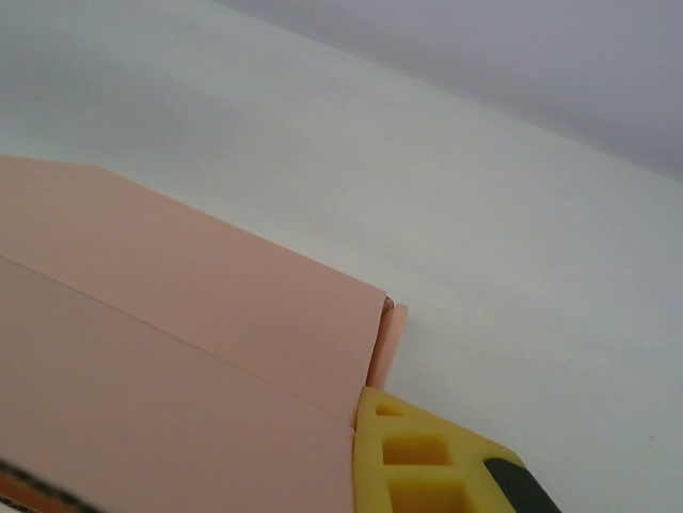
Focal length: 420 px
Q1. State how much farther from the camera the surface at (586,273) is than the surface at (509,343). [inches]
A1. about 2.4 inches

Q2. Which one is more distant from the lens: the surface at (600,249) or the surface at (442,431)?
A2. the surface at (600,249)

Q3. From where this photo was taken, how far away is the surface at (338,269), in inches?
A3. about 9.0 inches

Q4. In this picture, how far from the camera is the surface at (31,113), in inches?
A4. about 10.1 inches

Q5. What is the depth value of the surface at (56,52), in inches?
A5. about 12.3 inches

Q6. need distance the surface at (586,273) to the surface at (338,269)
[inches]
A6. about 7.0 inches

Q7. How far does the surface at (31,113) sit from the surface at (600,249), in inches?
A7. about 15.7 inches

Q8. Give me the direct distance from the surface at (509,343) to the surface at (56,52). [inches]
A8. about 14.8 inches

